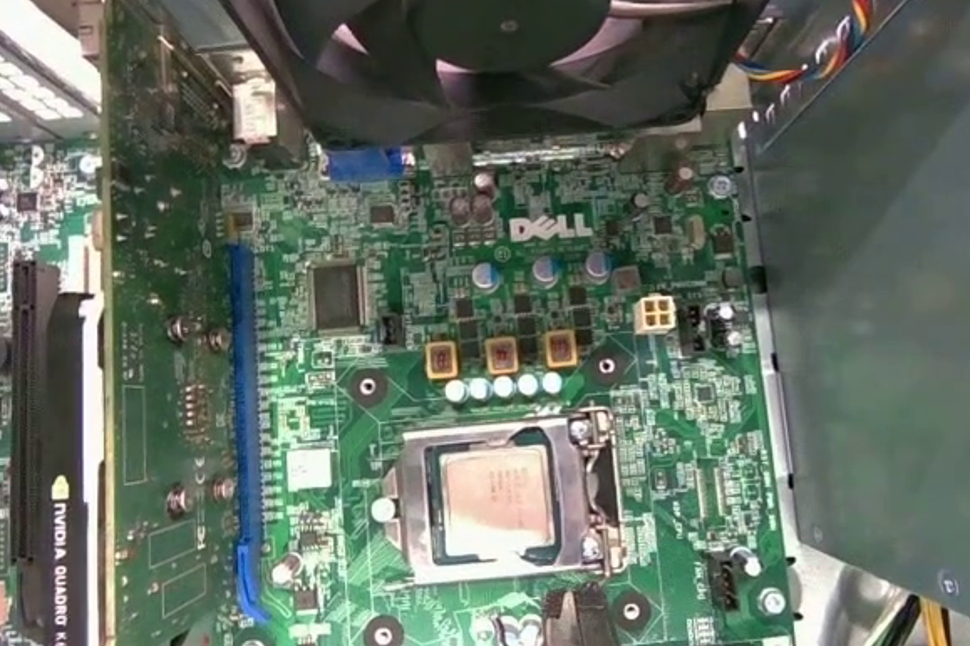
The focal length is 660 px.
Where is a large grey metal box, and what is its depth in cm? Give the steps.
Location: (912, 258)
Opposite edges: (907, 0), (907, 588)
Apparent size = 588 - 0 = 588 px
Physical size ≈ 13.3 cm
Depth = focal length * physical size / apparent size = 660 * 13.3 / 588 = 14.9 cm
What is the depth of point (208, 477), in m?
0.172
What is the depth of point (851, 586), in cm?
21.3
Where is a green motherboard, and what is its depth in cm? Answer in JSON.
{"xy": [495, 281], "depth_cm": 20.6}
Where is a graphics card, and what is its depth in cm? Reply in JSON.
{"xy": [57, 477], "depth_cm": 13.3}
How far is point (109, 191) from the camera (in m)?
0.140
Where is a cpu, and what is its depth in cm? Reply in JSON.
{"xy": [496, 501], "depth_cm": 19.8}
